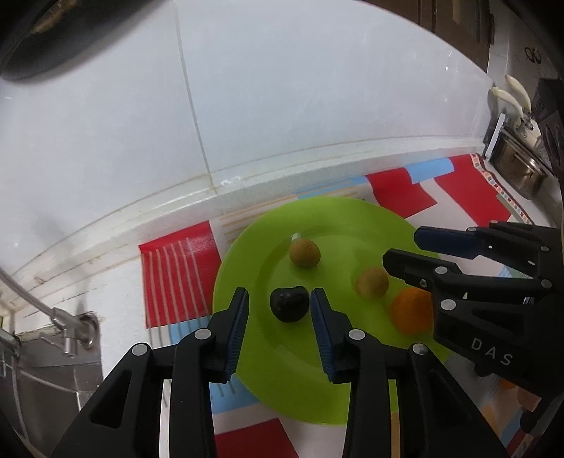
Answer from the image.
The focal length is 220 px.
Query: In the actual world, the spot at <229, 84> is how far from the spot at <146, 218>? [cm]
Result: 15.4 centimeters
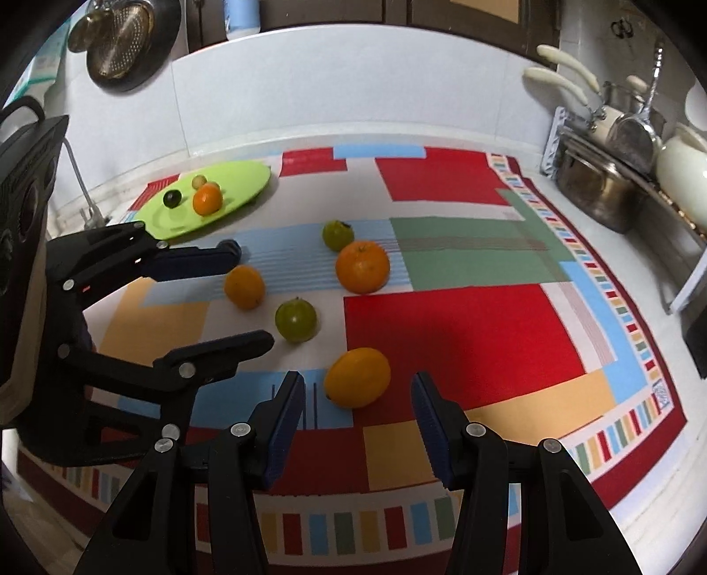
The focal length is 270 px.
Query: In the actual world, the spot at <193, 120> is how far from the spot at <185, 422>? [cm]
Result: 49.6 centimeters
